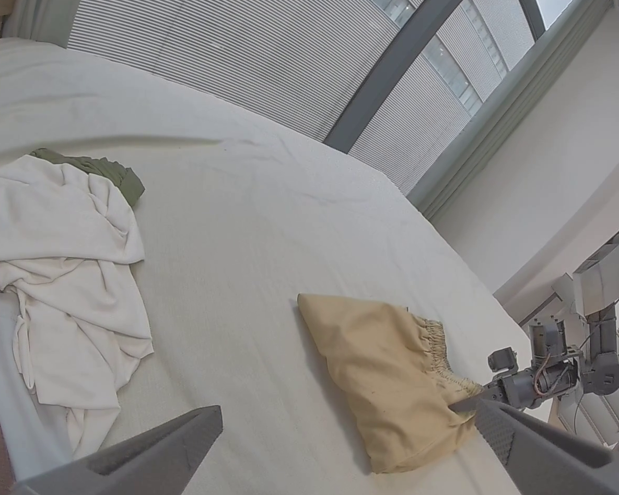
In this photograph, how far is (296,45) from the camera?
42.60 inches

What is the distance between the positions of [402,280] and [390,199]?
0.657 meters

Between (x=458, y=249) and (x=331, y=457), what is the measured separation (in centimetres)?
201.2

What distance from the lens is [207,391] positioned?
0.707ft

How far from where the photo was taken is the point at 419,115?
1.493m

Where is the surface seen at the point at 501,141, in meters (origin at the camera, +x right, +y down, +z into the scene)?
(1.386, -0.822, 1.637)

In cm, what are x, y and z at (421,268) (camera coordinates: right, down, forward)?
(31.1, 5.6, 71.1)

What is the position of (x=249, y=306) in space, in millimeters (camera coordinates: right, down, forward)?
(-72, 69, 317)

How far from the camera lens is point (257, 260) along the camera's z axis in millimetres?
386

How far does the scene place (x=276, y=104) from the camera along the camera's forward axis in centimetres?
124.4

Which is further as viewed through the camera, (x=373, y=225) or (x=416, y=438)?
(x=373, y=225)

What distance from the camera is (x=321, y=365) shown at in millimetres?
301

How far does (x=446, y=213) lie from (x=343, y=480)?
2.109 m

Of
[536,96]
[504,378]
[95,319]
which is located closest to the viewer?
[95,319]

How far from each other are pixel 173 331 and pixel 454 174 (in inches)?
77.69

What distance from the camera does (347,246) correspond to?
0.569 m

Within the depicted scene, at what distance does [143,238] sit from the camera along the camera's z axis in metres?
0.302

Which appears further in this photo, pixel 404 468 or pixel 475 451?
pixel 475 451

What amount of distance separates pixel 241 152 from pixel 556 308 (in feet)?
8.020

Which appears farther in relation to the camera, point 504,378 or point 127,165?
point 127,165

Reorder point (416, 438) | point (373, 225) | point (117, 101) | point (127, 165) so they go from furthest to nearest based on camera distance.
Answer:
point (373, 225) > point (117, 101) > point (127, 165) > point (416, 438)

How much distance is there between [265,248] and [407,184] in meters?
1.698

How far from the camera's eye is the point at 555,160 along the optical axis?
138.7cm
